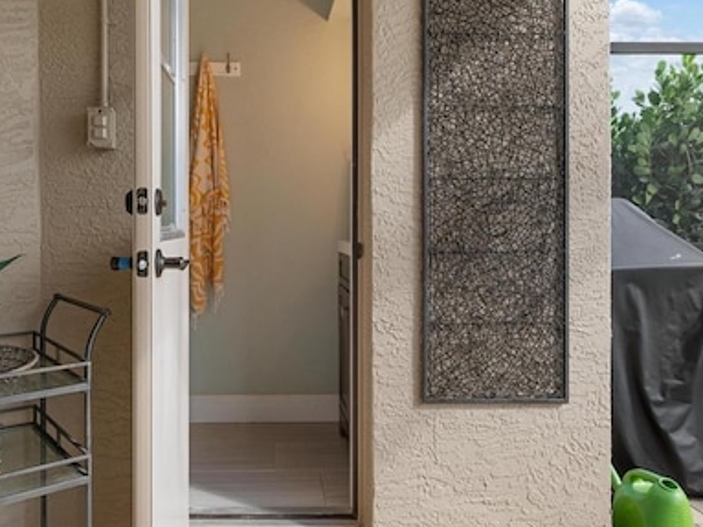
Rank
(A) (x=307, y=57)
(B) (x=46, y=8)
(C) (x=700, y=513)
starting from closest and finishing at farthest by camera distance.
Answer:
(B) (x=46, y=8) < (C) (x=700, y=513) < (A) (x=307, y=57)

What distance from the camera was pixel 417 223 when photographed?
2.00 metres

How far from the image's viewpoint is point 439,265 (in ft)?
6.60

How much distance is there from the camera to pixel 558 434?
2.10m

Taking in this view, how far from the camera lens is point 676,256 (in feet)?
8.81

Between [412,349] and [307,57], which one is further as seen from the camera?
[307,57]

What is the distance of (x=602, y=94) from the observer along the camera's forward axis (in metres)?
2.05

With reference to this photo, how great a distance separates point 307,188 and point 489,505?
1.83m

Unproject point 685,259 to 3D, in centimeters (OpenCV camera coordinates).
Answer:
(127, -2, 267)

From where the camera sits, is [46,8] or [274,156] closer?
[46,8]

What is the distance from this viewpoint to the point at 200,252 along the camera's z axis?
3098mm

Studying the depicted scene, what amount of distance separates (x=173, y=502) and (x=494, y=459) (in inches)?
38.0

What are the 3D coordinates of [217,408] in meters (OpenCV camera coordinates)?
(-0.70, 0.75, 3.36)

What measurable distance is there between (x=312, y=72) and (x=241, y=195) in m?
0.74

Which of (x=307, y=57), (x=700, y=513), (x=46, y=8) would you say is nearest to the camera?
(x=46, y=8)

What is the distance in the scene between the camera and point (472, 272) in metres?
2.03

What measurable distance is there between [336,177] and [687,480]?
1965 mm

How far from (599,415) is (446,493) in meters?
0.52

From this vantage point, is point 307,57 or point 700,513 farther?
point 307,57

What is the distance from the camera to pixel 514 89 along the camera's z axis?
6.55ft

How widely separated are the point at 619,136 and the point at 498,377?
2.98 metres

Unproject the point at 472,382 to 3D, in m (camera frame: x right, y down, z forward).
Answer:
(0.36, 0.36, 2.05)

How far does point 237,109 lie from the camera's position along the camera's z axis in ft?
10.7
